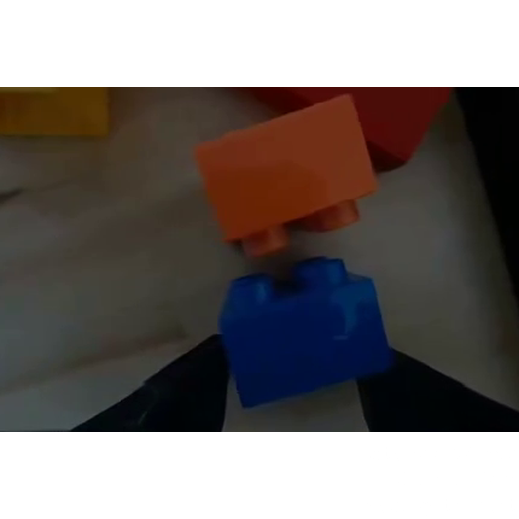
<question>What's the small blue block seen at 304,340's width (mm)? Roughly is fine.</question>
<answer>33 mm</answer>
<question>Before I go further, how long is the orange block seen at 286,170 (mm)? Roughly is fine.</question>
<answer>32 mm</answer>
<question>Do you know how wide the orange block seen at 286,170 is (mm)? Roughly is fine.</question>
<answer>19 mm</answer>
